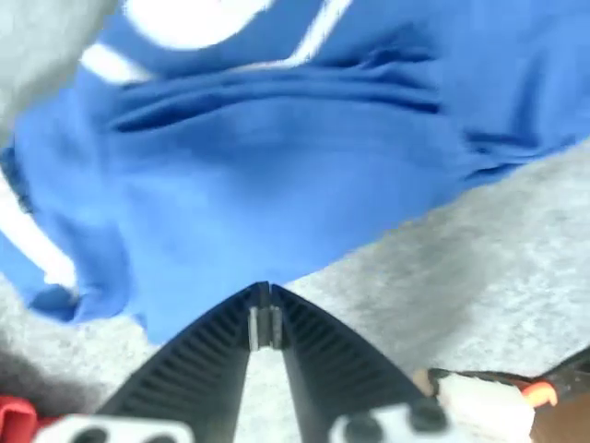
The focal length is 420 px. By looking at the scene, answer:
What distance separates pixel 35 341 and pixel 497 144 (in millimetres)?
220

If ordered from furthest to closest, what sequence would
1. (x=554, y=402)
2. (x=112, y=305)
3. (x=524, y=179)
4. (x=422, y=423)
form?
(x=554, y=402)
(x=524, y=179)
(x=112, y=305)
(x=422, y=423)

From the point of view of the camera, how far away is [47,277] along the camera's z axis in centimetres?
15.0

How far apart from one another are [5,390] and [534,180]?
0.896ft

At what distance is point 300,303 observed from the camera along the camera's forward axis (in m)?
0.12

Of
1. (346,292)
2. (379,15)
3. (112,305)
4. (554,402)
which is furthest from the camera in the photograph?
(554,402)

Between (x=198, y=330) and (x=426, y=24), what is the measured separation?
0.395ft

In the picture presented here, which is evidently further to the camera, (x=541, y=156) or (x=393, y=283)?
(x=393, y=283)

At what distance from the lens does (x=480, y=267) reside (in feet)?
0.66

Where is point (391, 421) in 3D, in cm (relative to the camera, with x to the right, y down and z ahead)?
(1.7, 3.5, 7.3)

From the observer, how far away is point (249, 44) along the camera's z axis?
13.3cm

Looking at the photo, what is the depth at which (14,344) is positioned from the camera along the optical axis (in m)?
0.20

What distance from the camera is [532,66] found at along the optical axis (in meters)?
0.14

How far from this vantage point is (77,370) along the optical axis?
0.686 feet

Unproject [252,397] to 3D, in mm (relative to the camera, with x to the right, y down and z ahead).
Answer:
(-23, 97, 232)

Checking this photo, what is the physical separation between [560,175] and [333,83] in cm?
11.1

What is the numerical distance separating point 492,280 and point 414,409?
0.15 metres

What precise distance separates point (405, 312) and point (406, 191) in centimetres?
7.7

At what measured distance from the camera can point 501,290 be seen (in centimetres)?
21.2

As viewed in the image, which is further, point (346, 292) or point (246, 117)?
point (346, 292)

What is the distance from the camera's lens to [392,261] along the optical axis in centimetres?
19.5

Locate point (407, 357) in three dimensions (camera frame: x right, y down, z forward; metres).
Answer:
(0.062, 0.074, 0.230)
